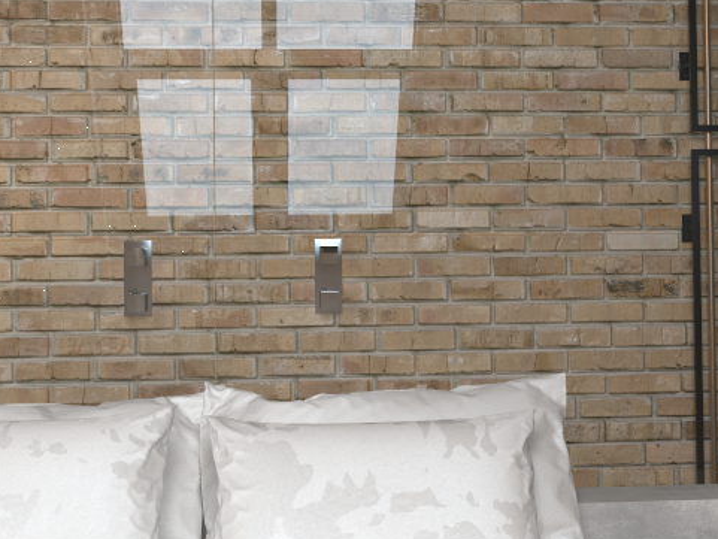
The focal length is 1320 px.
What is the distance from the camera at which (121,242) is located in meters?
3.31

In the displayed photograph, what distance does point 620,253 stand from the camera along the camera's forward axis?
11.1 feet

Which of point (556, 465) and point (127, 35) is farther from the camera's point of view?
point (127, 35)

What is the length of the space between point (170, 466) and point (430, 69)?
46.5 inches

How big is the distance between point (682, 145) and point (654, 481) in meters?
0.87

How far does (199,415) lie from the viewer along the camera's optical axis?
313cm

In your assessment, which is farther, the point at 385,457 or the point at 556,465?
the point at 556,465

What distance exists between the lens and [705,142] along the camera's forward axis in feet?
11.2

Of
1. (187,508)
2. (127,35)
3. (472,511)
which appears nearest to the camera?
(472,511)

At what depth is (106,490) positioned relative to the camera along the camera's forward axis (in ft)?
8.95

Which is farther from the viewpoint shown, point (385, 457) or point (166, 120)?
point (166, 120)

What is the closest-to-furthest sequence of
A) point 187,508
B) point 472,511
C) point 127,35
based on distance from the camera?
point 472,511 → point 187,508 → point 127,35

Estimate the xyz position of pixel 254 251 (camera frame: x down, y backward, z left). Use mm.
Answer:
(-45, -3329, 262)

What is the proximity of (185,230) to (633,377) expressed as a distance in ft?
3.94

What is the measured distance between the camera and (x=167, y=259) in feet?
10.9

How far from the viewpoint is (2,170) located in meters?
3.28

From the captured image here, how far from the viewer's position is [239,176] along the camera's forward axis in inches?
131

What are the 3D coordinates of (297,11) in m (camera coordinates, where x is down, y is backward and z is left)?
(-0.65, -3.33, 0.15)

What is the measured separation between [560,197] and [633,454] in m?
0.68

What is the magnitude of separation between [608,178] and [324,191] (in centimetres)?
73

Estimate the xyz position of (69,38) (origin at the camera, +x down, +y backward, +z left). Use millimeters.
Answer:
(-577, -3293, 722)

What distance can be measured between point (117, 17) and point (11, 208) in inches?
21.4

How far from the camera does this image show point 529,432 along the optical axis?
2919 mm
